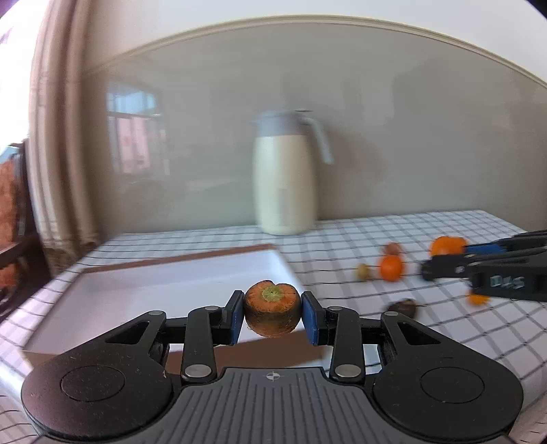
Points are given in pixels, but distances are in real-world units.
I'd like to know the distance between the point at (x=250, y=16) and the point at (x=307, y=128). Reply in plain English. 0.374 m
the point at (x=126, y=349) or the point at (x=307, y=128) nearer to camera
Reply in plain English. It looks like the point at (x=126, y=349) is nearer.
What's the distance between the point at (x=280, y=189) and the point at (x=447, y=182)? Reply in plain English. 0.511 m or so.
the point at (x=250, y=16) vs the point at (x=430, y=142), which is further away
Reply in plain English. Farther: the point at (x=430, y=142)
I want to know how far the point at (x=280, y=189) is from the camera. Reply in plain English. It's about 0.525 m away.
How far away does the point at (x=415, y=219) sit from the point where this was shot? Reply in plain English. The point at (x=415, y=219) sits about 0.602 m away.
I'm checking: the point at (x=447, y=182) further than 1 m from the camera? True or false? False.
